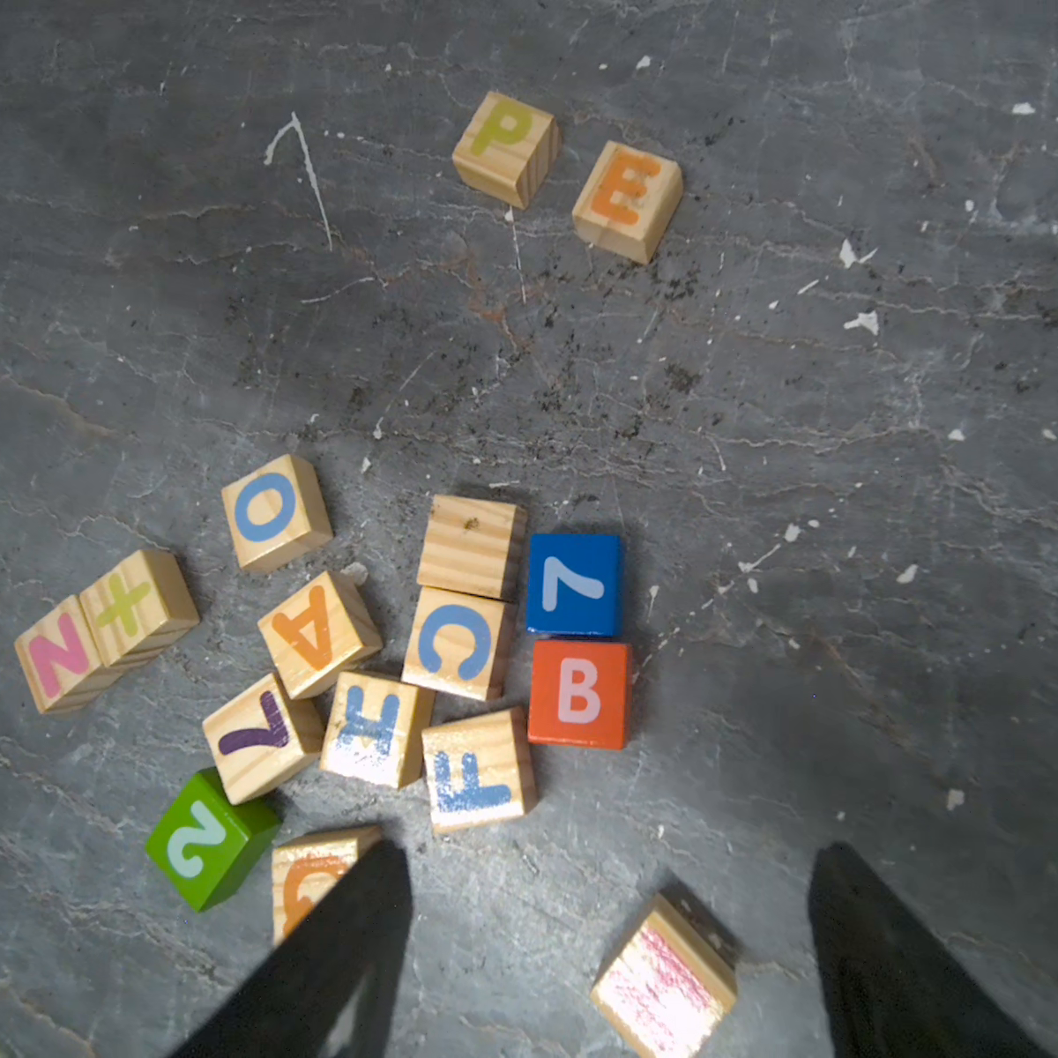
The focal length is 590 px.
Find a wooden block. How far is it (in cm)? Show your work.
Location: (633, 192)
Edge pixels: (588, 180), (669, 221)
Size in the image = √((669 - 588)² + (221 - 180)²) = 91 px
True size ≈ 3.2 cm
Distance from the camera = focal length · true size / size in the image = 590 · 3.2 / 91 = 20.7 cm
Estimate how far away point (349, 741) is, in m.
0.190
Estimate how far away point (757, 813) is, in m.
0.180
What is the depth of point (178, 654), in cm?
22.2
